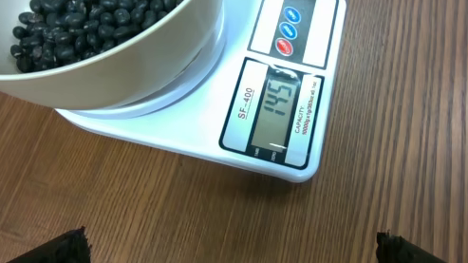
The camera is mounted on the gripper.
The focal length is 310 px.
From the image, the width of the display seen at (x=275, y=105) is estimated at 2.0 cm.
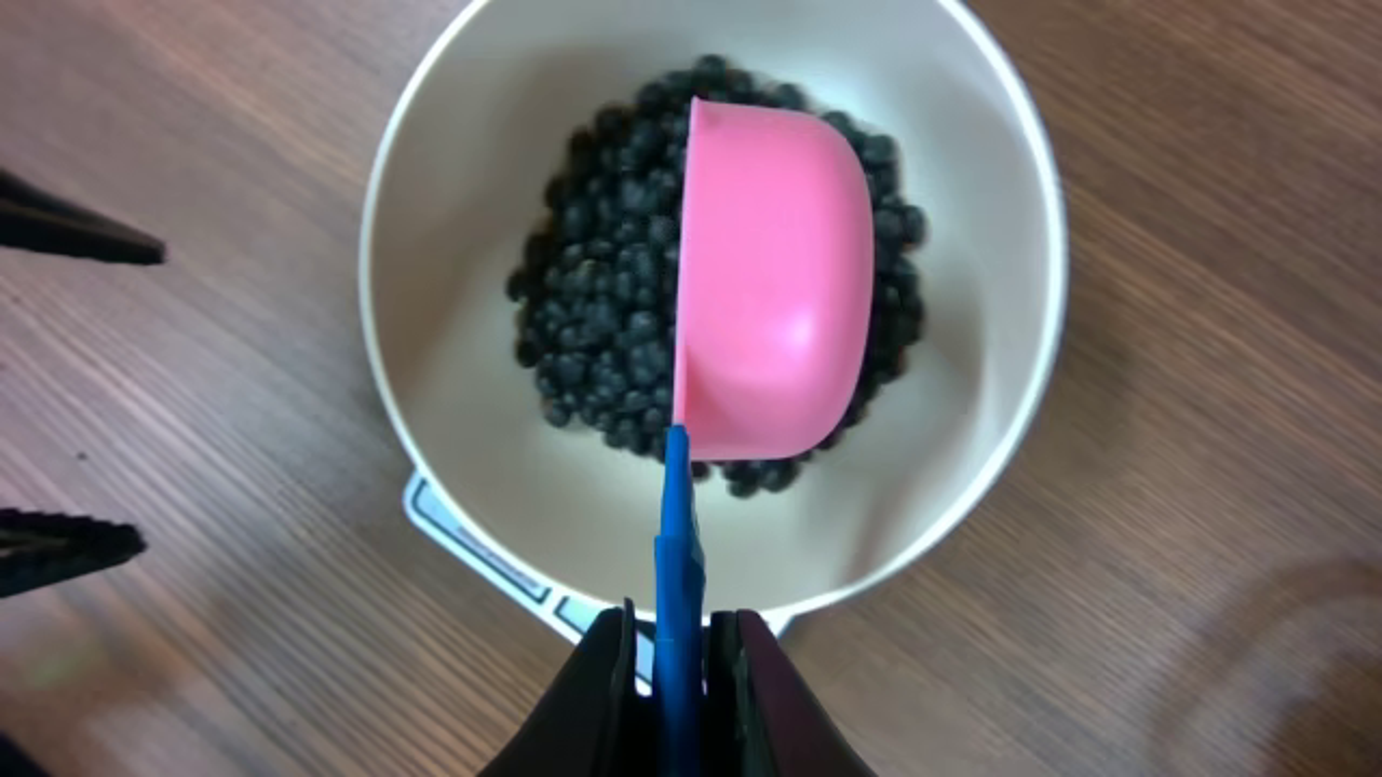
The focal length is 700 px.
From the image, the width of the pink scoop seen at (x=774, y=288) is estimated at 4.0 cm.
